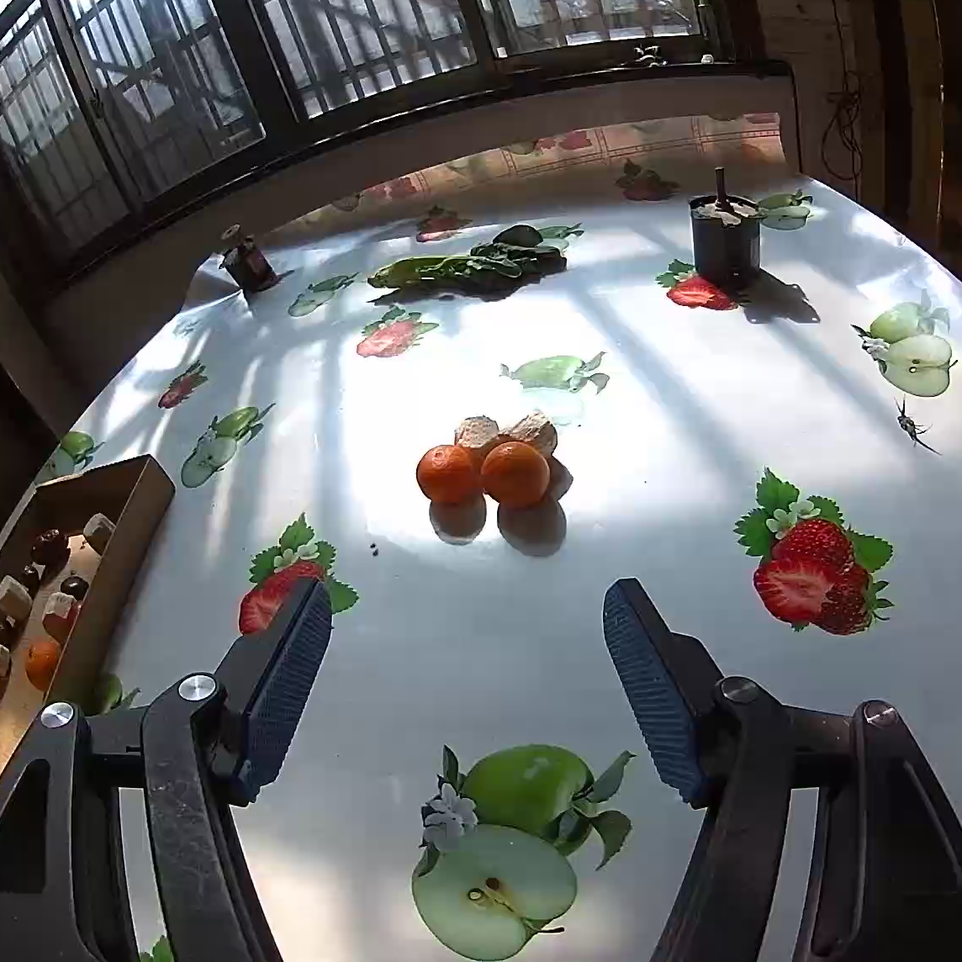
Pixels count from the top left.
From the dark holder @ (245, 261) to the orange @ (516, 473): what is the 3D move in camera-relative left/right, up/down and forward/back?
right: 33.9 cm; down: 28.1 cm; back: 41.1 cm
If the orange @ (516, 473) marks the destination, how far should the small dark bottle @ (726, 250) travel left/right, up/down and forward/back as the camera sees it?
left: 17.6 cm; down: 16.5 cm; back: 9.0 cm
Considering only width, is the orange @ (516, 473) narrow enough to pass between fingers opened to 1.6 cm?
no
